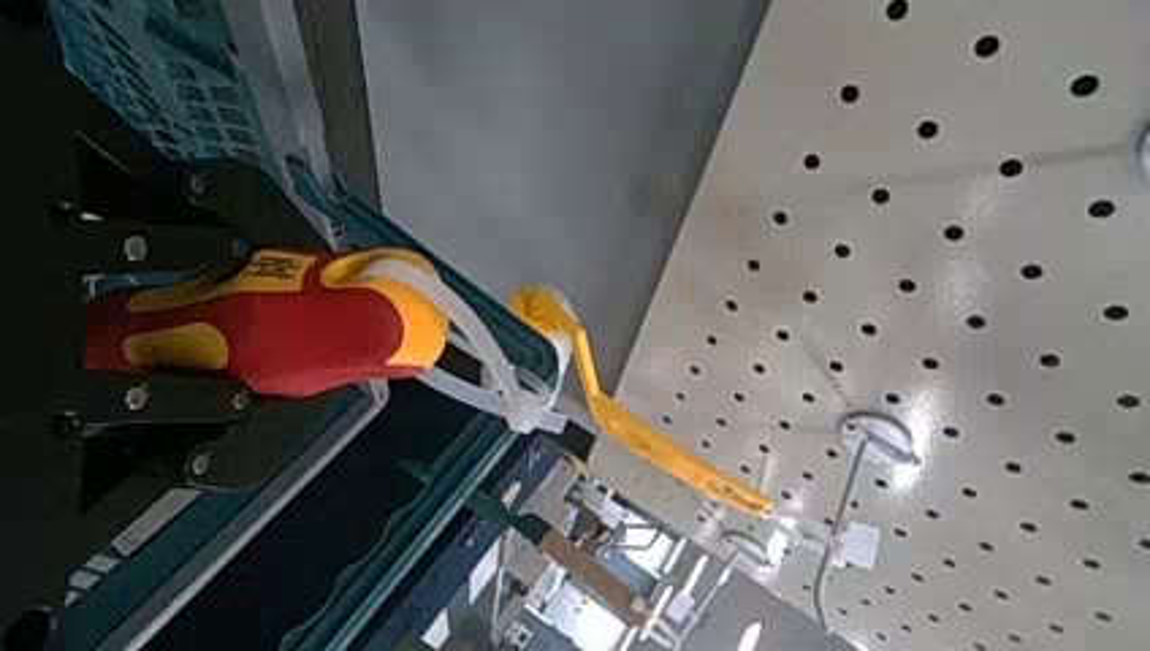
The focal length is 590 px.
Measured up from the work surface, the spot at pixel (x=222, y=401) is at 9.4 inches.
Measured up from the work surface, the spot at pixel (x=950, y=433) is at 1.2 inches.
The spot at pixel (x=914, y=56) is 1.3 inches above the work surface.
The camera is 10.1 inches above the work surface.
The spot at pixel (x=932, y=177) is 1.3 inches above the work surface.
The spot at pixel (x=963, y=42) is 1.3 inches above the work surface.
